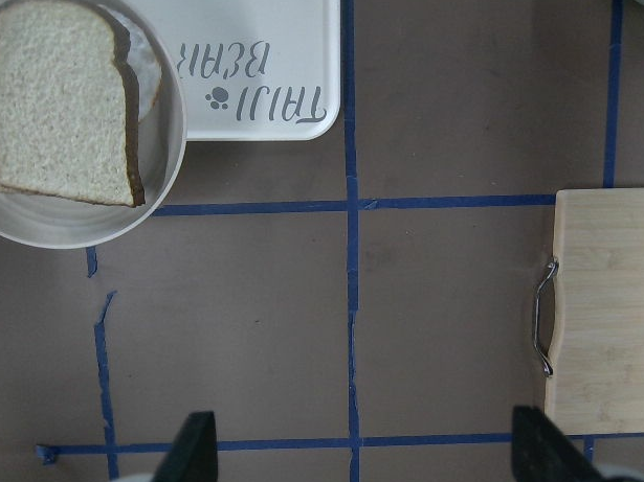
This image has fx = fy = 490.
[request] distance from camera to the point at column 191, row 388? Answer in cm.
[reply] 47.9
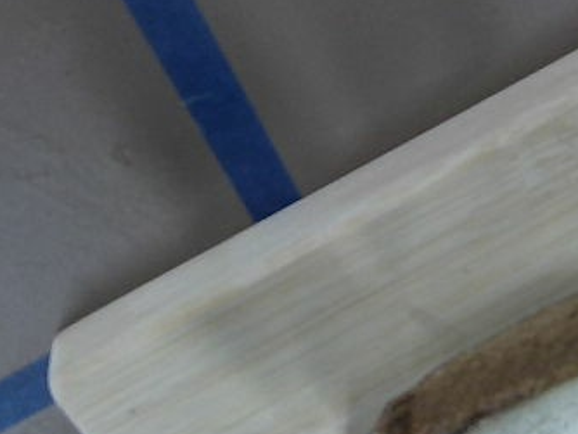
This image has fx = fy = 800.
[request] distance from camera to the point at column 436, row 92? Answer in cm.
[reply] 14.6
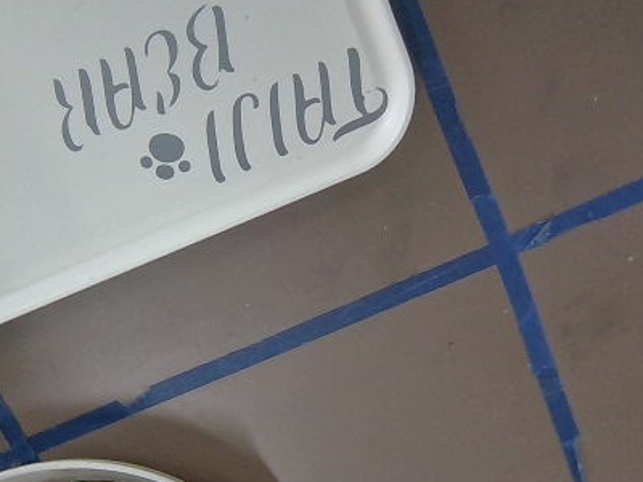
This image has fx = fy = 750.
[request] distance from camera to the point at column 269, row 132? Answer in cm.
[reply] 32.2
